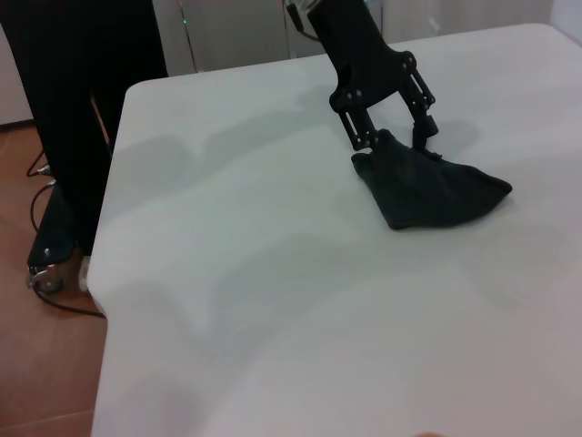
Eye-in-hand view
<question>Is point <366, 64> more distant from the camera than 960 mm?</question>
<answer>No</answer>
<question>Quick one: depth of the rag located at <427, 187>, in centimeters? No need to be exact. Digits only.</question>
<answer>47</answer>
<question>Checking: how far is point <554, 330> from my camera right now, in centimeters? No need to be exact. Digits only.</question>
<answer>38</answer>
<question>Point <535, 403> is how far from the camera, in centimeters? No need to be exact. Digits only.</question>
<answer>34</answer>
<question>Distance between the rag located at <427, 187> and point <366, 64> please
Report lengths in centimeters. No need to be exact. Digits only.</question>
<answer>12</answer>
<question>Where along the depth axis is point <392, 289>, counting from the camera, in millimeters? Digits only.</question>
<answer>422</answer>
